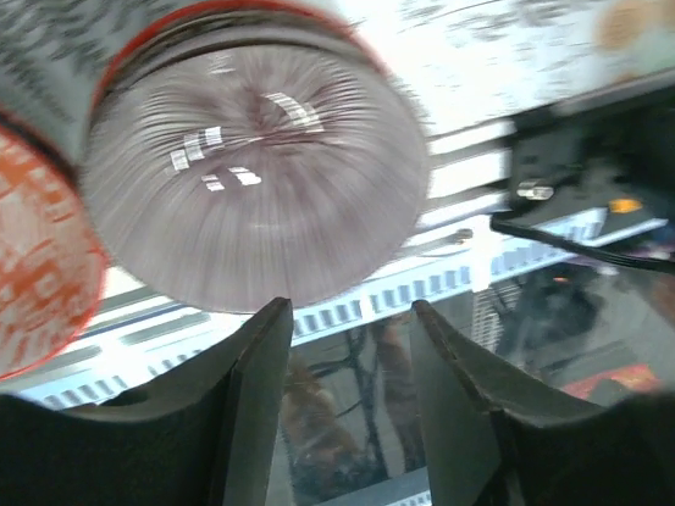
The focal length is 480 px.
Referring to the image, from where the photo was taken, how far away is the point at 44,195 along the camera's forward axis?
19.4 centimetres

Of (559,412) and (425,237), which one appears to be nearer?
(559,412)

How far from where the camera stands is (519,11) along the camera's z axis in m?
0.220

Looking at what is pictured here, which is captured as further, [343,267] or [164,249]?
[343,267]

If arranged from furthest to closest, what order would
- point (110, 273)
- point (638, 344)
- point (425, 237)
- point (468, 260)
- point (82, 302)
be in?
point (638, 344)
point (468, 260)
point (425, 237)
point (110, 273)
point (82, 302)

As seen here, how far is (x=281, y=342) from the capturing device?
0.138 m

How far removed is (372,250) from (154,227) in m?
0.078

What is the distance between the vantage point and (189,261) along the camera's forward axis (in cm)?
17.1

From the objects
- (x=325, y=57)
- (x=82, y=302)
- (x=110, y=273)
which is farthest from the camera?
(x=110, y=273)

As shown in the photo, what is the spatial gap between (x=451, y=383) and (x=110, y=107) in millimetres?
113

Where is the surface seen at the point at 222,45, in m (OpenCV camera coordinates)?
(-0.031, -0.055, 0.127)

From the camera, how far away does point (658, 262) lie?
0.810 ft

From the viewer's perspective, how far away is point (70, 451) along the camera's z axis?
0.045 m

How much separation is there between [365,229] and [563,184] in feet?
0.543

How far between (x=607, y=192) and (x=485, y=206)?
0.080m

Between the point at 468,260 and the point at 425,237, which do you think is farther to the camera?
the point at 468,260

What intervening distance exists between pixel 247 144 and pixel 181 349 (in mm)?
191

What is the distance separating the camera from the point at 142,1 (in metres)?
0.187

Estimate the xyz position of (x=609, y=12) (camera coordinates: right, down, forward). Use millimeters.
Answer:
(137, -121, 231)

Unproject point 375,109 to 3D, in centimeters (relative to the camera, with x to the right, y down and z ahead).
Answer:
(1.1, -4.5, 14.7)

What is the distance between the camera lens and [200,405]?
0.073m

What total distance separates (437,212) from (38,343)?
0.207m

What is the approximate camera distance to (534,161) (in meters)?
0.267
